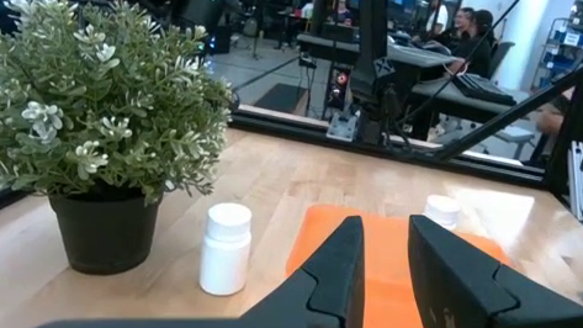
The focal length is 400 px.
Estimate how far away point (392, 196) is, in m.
0.598
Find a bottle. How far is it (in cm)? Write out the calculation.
Pixel: (228, 238)
Edges: (220, 294), (231, 204)
Apparent size = √((231 − 220)² + (294 − 204)²) = 91 px
True size ≈ 7.7 cm
Depth = focal length × true size / apparent size = 400 × 7.7 / 91 = 33.8 cm
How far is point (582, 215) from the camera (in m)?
0.657
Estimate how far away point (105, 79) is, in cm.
25.8
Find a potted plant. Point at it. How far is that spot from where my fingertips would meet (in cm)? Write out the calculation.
Where the fingertips would meet: pixel (383, 228), depth ≈ 11.0 cm
Potted plant: pixel (89, 127), depth ≈ 24.5 cm
Forward = object depth − fingertip depth = 24.5 − 11.0 = 13.5 cm
Right of the fingertips ≈ -16.9 cm
Down from the fingertips ≈ -3.8 cm
Straight-line distance = √(forward² + right² + down²) = √(13.5² + (-16.9)² + (-3.8)²) = 22.0 cm
